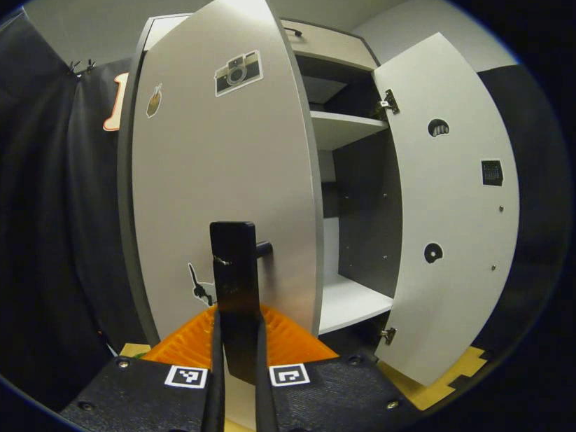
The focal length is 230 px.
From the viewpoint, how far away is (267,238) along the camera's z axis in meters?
0.133

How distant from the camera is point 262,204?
0.444 feet

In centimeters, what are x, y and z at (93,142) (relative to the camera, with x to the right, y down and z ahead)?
(-64.0, -28.7, 50.3)

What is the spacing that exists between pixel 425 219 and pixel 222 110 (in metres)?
0.389

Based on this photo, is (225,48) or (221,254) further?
(225,48)

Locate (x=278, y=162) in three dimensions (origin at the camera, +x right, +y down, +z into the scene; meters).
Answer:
(-0.005, -0.036, 0.128)

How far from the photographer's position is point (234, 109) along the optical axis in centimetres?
13.7

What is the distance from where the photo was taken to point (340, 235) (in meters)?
0.688

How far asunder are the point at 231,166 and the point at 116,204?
0.651 m

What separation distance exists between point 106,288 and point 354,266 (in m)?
0.833

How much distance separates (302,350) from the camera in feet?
0.272

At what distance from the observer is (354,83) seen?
0.457 meters

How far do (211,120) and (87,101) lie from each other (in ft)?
2.768

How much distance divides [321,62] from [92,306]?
3.665ft

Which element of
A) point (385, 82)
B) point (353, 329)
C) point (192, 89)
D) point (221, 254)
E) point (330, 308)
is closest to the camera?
point (221, 254)

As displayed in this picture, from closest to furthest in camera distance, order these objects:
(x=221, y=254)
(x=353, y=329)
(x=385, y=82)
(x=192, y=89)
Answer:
(x=221, y=254), (x=192, y=89), (x=385, y=82), (x=353, y=329)

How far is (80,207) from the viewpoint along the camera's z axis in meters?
0.504

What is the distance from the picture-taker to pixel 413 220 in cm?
39.4

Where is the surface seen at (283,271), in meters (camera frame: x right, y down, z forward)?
(-0.001, 0.037, 0.128)

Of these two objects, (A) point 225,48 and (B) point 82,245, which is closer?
(A) point 225,48

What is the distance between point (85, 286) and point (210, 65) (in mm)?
880

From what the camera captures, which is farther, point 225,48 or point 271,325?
point 225,48

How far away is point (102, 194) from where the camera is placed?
0.536 meters
